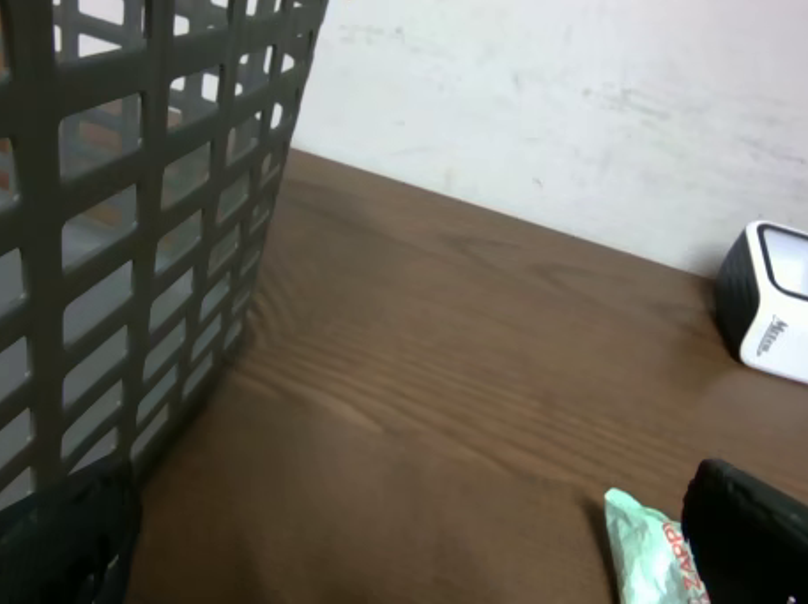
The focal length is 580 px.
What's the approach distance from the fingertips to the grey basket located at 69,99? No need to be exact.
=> About 4 centimetres.
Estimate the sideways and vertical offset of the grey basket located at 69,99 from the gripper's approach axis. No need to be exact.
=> The gripper should go 6 centimetres left and 6 centimetres up.
